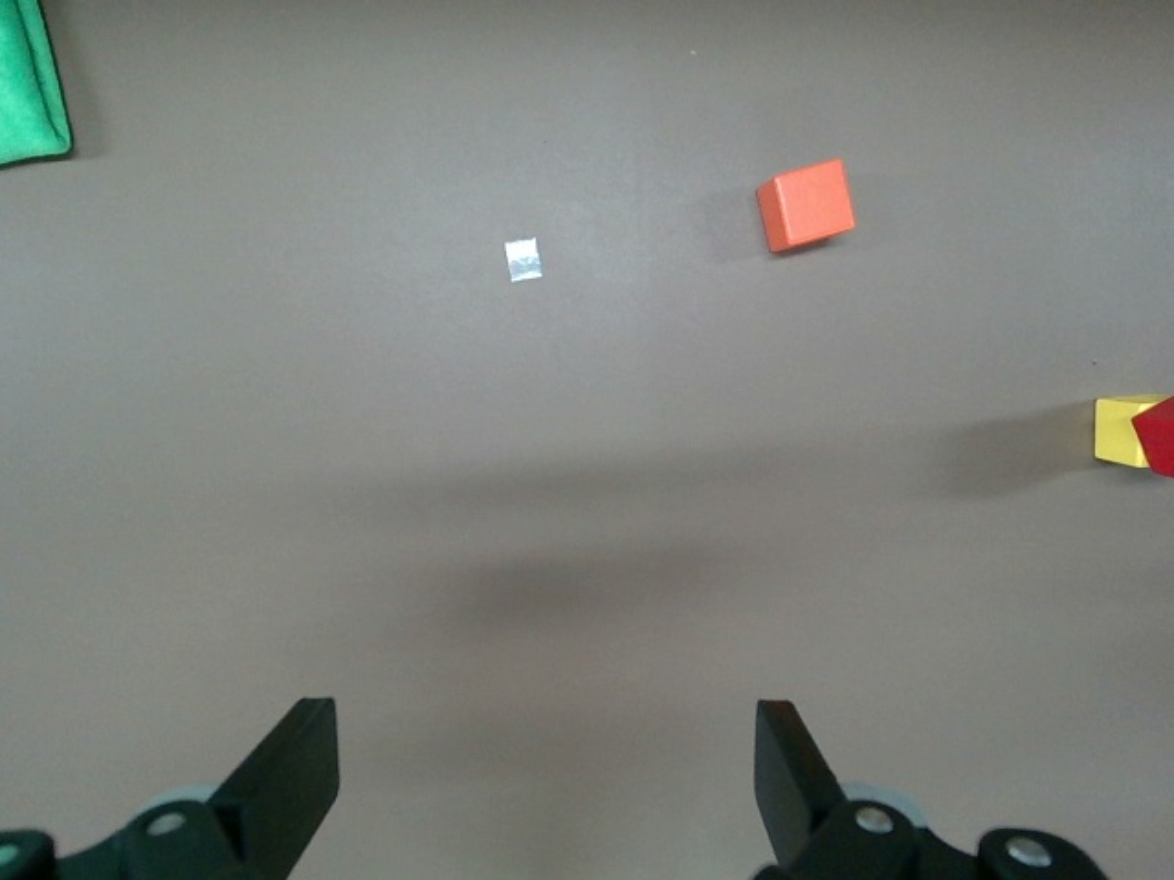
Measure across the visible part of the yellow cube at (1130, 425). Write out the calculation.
Actual size ≈ 5.3 cm
Edges: (1129, 464), (1131, 396)
Size in pixels = √((1131 - 1129)² + (464 - 396)²) = 68 px
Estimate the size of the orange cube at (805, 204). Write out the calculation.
Actual size ≈ 6.1 cm
Edges: (763, 216), (848, 194)
Size in pixels = √((848 - 763)² + (216 - 194)²) = 88 px
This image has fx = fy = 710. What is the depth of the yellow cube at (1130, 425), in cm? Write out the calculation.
Depth = focal length × actual size / size in pixels = 710 × 5.3 / 68 = 55.3 cm
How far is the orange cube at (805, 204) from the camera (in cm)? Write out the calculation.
Depth = focal length × actual size / size in pixels = 710 × 6.1 / 88 = 49.2 cm
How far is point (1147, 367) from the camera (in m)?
0.57
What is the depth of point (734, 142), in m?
0.54
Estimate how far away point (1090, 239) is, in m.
0.55
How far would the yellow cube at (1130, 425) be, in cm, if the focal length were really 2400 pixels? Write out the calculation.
Depth = focal length × actual size / size in pixels = 2400 × 5.3 / 68 = 187.1 cm
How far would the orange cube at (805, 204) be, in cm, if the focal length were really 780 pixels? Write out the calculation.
Depth = focal length × actual size / size in pixels = 780 × 6.1 / 88 = 54.1 cm
